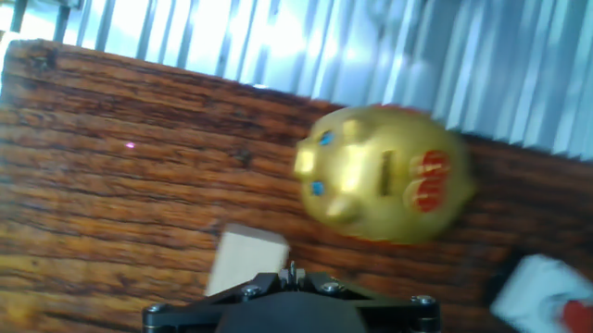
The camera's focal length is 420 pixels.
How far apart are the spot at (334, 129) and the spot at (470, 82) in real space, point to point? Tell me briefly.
Just about 202 millimeters.
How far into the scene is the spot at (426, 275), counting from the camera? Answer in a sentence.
Its depth is about 471 millimeters.
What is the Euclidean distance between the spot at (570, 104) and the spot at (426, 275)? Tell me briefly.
~261 millimeters
